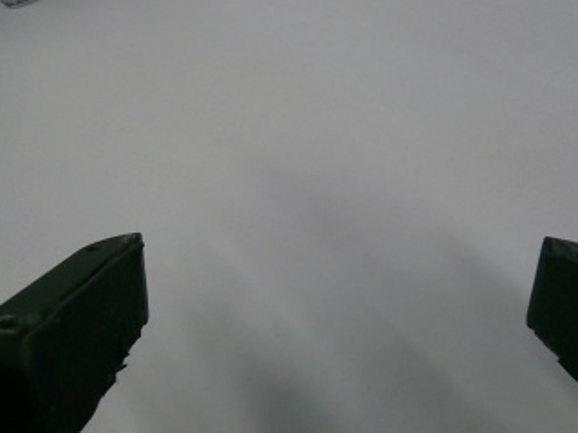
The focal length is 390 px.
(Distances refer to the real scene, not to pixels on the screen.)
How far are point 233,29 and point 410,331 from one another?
7.96 inches

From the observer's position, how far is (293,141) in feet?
0.592

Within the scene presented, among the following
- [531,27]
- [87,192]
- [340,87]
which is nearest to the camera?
[87,192]

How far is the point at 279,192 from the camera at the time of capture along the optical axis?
16.4 centimetres

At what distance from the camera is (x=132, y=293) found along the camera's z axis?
0.082 m

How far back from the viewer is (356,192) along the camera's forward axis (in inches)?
6.34

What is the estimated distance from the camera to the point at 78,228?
0.161m

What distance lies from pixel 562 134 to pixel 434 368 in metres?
0.126

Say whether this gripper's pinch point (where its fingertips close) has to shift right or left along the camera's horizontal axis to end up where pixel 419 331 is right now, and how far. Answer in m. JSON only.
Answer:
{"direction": "right", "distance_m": 0.031}

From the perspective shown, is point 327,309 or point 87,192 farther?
point 87,192

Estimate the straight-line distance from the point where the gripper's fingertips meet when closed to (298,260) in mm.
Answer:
35

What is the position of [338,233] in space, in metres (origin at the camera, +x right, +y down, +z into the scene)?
(0.019, 0.007, 0.150)

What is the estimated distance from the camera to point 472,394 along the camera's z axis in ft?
0.375

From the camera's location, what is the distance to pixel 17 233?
0.162m

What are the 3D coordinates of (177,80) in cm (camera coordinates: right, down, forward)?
(-6.0, -7.4, 21.4)

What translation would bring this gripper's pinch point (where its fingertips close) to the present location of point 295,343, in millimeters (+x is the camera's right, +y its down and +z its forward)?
(-9, 35, 15)

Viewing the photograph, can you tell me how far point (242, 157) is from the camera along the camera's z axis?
17.7 centimetres

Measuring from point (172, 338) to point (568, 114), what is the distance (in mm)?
196

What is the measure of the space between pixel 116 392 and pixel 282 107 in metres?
0.140

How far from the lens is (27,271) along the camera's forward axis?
0.495 ft

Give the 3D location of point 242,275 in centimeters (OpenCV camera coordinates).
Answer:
(-1.7, 2.1, 14.3)

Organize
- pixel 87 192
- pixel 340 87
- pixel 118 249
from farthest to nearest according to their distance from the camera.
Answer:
pixel 340 87 → pixel 87 192 → pixel 118 249

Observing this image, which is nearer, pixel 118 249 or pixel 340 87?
pixel 118 249

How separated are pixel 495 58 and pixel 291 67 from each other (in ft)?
0.359

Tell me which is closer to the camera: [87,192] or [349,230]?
[349,230]

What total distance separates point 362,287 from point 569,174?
102mm

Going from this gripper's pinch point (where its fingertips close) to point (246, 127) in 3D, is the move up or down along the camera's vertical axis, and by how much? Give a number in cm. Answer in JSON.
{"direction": "up", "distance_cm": 4.9}
